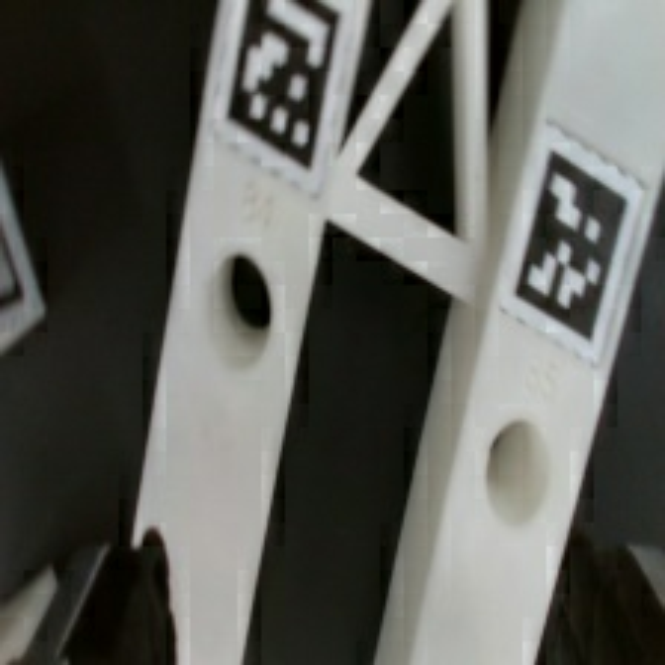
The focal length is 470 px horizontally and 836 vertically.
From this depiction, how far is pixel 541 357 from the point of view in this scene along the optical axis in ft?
0.37

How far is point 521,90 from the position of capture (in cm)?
11.7

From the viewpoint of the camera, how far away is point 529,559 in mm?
116

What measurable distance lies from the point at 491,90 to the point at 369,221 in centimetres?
4.6

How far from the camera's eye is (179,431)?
4.41 inches

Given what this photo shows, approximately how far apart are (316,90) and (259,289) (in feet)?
0.15

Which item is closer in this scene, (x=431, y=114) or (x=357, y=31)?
(x=357, y=31)

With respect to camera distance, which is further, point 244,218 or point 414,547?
point 414,547

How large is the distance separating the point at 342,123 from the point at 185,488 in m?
0.06

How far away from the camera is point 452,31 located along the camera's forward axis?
0.13m

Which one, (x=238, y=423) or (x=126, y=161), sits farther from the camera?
(x=126, y=161)

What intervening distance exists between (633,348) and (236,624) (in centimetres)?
12.4

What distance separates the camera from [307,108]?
10.5 cm

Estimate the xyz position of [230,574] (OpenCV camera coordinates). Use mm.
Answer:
(-26, 34, 116)

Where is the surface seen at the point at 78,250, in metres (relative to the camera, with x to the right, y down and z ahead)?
(-0.076, -0.013, 0.138)

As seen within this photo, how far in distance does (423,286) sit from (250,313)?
0.05 meters

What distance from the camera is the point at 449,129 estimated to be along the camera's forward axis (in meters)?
0.14

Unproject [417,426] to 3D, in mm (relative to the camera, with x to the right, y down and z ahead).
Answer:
(25, 17, 144)

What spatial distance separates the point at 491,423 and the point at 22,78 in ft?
0.45

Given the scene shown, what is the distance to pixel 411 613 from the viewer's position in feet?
0.41

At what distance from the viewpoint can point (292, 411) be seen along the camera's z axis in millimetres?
144
